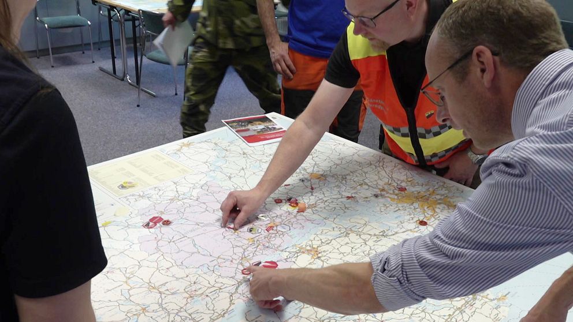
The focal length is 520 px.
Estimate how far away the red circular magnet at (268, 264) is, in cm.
121.4
